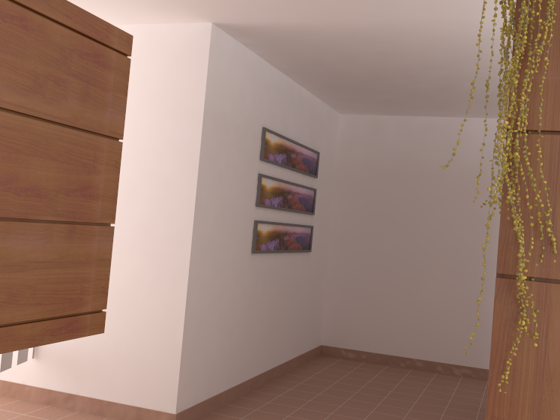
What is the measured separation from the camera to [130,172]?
14.0ft

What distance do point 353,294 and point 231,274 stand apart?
241 centimetres

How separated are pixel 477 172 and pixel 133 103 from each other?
11.7ft

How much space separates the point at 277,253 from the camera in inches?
216

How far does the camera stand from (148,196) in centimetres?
420

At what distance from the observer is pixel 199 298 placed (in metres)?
4.23

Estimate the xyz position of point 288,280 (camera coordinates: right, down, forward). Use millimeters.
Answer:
(79, 608, 5784)

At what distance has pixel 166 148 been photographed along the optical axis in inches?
164

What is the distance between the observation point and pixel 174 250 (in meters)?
4.11

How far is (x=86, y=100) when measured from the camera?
2.46 metres

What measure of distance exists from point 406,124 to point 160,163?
128 inches

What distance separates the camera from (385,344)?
6.62 m

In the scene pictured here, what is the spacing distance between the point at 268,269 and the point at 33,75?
3.33 m

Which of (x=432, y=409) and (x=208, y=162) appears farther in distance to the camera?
(x=432, y=409)

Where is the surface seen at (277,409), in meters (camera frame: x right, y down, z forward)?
(-0.02, 1.40, 4.70)

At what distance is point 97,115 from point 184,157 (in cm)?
161

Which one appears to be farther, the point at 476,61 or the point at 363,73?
the point at 363,73

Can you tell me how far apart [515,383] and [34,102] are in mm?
1716

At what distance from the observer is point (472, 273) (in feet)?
20.9

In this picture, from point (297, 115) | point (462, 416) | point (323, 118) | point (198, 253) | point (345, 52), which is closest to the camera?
point (198, 253)

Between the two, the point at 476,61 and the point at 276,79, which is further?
the point at 276,79

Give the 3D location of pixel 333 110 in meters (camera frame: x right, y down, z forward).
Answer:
(0.54, -1.00, 6.68)

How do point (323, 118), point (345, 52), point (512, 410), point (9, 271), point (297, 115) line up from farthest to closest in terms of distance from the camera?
point (323, 118) → point (297, 115) → point (345, 52) → point (9, 271) → point (512, 410)
